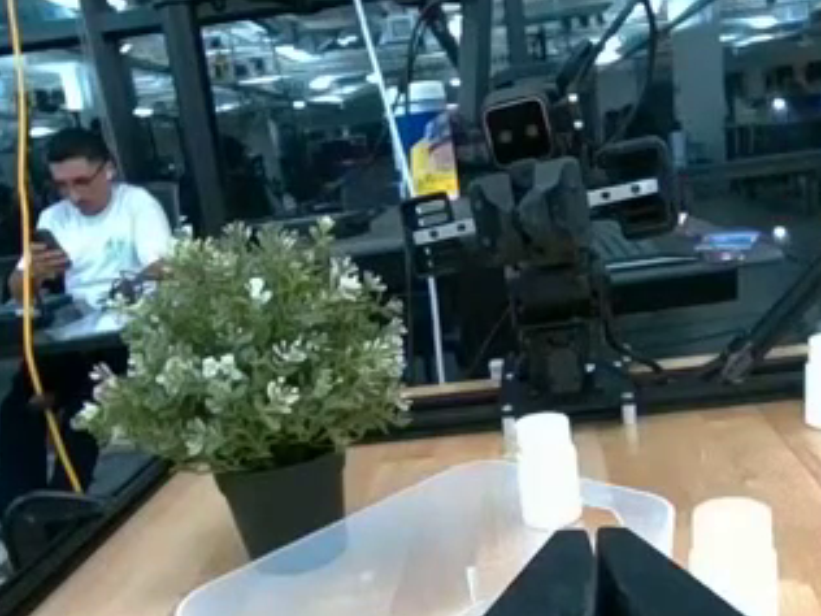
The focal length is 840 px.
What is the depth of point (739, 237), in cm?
118.4
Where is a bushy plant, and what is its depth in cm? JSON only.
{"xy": [263, 333], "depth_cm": 47.4}
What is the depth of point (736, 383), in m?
0.75
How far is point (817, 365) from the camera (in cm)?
66.0
